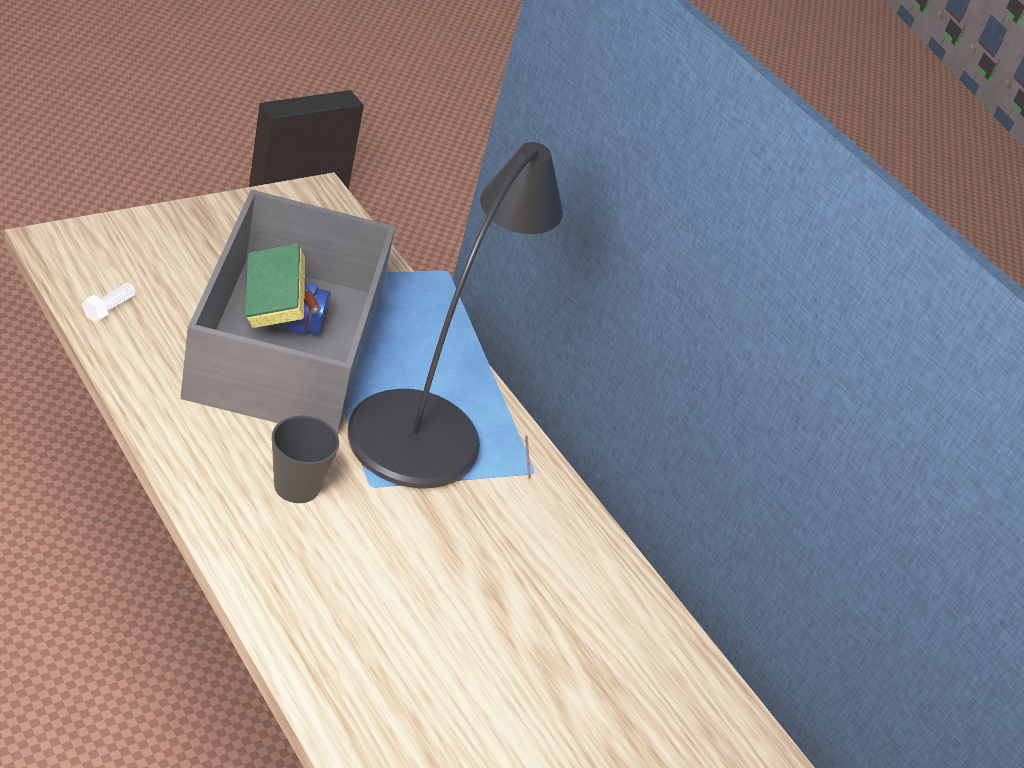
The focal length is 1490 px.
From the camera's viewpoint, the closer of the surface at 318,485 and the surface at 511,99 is the surface at 318,485.
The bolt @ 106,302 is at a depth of 1.92 m.
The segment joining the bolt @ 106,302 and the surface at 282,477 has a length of 0.38 m.
